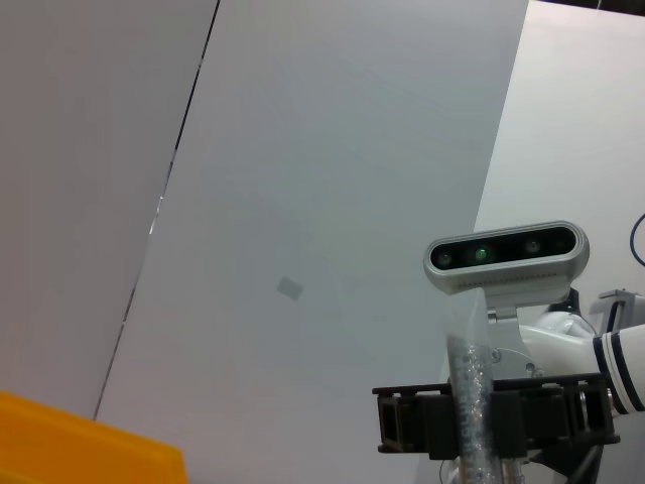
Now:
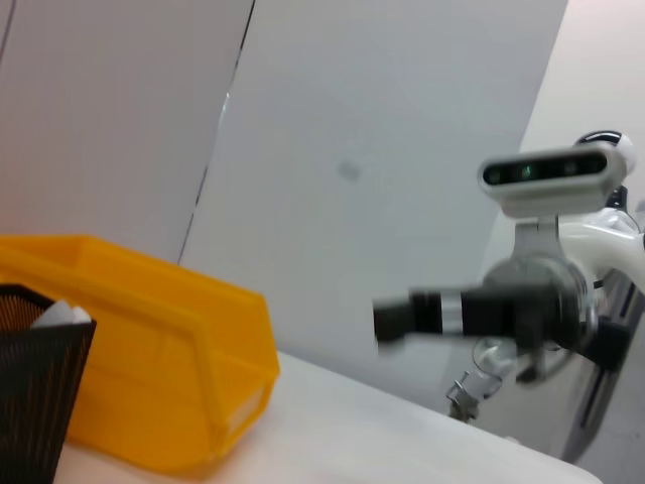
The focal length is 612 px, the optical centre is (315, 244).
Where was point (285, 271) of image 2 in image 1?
[222, 404]
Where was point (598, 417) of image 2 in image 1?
out of view
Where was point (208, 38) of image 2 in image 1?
[132, 155]
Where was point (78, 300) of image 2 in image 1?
out of view
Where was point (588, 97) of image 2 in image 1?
[529, 204]
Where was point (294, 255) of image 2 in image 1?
[232, 385]
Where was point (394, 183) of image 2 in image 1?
[339, 299]
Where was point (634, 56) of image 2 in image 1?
[569, 165]
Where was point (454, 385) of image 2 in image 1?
out of view
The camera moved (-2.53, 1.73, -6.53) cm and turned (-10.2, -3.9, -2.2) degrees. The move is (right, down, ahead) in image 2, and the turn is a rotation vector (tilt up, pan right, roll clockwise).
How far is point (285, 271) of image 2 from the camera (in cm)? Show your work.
Match in image 1: (222, 404)
Lens distortion: small
Corrected for the turn = (222, 404) rotated by (10.2, 3.9, 2.2) degrees = (263, 288)
Disparity in x = 263 - 285 = -22 px
Pixels from centre = 263 - 315 = -52 px
Depth = (focal length * move right - pixels from centre * move ahead) / disparity = (612 * (-2.53) - (-52) * (-6.53)) / (-22) = (-1548.36 - 339.56) / (-22) = -1887.92 / (-22) = 85.8 cm
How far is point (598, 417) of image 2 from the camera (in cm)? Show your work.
Match in image 1: out of view, so can't triangulate
Depth ~ 193.0 cm
